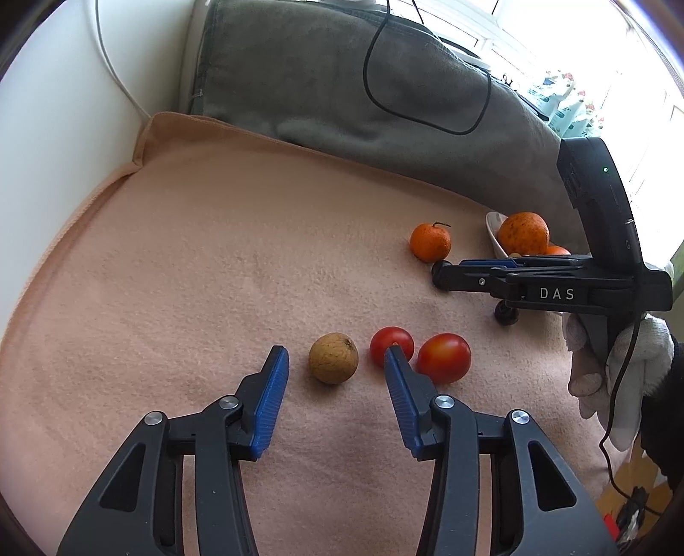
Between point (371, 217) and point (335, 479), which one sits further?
point (371, 217)

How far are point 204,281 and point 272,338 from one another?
5.5 centimetres

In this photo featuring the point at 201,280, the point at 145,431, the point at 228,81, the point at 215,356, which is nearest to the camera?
the point at 145,431

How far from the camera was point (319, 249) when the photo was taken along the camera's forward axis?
0.626ft

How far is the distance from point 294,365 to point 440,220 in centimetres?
24.3

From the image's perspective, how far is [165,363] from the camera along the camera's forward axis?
10.4cm

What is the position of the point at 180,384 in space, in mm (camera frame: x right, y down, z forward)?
(-73, 47, 101)

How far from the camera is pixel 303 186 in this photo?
0.792ft

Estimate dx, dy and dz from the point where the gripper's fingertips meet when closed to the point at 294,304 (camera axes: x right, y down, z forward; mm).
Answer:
(-25, -23, 23)

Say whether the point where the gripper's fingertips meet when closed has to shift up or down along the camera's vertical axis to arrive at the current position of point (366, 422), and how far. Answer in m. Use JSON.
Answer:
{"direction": "down", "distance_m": 0.034}

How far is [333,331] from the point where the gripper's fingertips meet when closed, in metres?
0.021

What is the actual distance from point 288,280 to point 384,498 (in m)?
0.137

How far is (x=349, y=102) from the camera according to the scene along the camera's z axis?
0.238m

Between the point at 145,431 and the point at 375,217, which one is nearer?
the point at 145,431

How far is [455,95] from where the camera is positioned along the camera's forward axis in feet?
0.726

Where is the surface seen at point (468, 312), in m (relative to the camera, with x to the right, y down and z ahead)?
(0.110, 0.024, 0.199)

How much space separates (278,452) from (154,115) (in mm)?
302

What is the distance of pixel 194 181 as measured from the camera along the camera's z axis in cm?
20.0

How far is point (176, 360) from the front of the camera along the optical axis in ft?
0.352

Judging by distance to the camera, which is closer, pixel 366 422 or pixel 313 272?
pixel 366 422

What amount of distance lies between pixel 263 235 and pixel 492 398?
202 mm

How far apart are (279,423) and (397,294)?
0.399 feet

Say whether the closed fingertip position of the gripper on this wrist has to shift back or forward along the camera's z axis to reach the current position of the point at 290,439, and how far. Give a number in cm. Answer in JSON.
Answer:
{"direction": "back", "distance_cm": 2.8}

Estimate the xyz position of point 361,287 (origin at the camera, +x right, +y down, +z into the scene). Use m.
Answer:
(0.016, 0.002, 0.181)

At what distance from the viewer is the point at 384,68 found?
201 millimetres

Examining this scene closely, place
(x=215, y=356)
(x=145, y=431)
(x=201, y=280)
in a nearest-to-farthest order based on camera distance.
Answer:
(x=145, y=431) < (x=215, y=356) < (x=201, y=280)

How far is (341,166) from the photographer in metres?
0.288
